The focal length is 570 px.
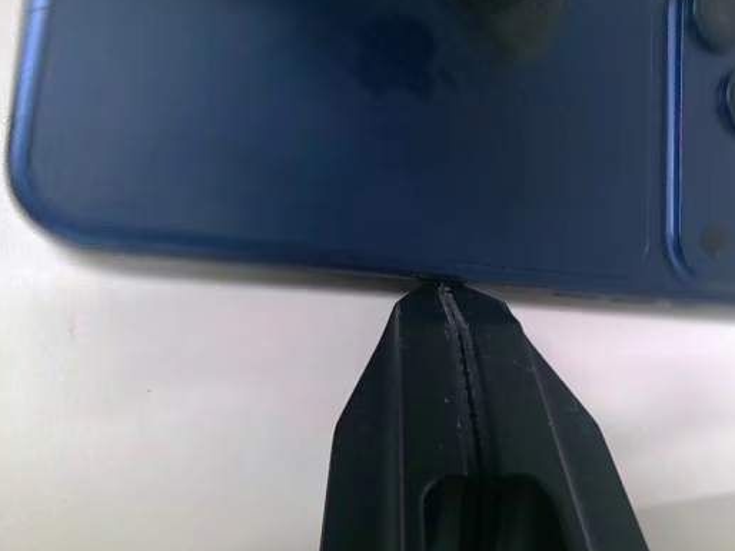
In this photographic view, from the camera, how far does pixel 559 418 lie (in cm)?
6.4

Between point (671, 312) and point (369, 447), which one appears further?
point (671, 312)

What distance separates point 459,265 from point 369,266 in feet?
0.050

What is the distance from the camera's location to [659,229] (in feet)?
0.371

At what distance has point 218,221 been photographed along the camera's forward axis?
0.288 feet

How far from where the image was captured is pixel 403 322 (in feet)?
0.247

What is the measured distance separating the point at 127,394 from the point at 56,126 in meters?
0.043

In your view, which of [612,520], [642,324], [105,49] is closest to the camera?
[612,520]

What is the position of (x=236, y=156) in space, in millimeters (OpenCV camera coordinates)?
(-20, -18, 88)

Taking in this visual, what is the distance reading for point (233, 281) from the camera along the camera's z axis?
0.097m

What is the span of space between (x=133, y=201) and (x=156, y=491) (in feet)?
0.163

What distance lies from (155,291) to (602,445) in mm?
72

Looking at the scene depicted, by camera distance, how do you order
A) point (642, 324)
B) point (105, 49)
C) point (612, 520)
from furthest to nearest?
point (642, 324) > point (105, 49) > point (612, 520)

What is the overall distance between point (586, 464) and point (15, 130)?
8.7cm

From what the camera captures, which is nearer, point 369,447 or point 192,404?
point 369,447

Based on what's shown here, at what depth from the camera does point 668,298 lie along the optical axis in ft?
0.375

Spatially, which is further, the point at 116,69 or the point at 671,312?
the point at 671,312

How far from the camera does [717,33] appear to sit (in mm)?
120

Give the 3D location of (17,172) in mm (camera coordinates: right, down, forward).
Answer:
(-50, -15, 82)

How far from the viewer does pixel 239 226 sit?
0.290 feet

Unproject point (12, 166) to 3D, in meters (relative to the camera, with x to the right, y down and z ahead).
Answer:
(-0.051, -0.016, 0.082)

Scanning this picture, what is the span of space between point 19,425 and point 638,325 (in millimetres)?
121

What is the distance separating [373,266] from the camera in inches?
3.62
